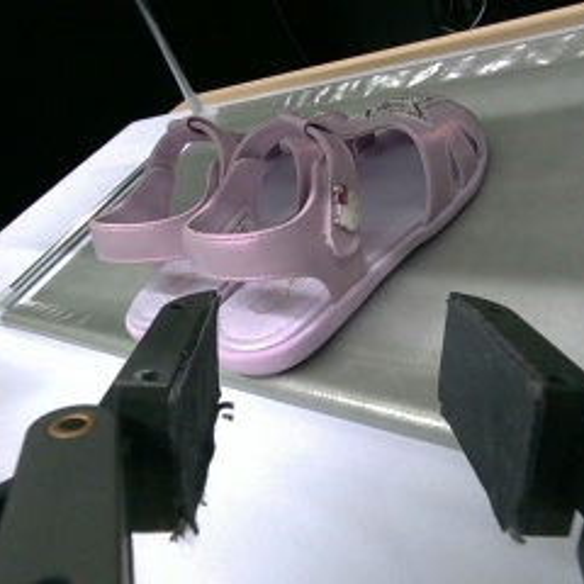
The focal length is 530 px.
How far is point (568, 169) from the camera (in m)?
0.22
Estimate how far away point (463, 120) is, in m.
0.24
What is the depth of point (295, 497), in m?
0.17
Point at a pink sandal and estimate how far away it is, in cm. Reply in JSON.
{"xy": [385, 193], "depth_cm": 26.1}
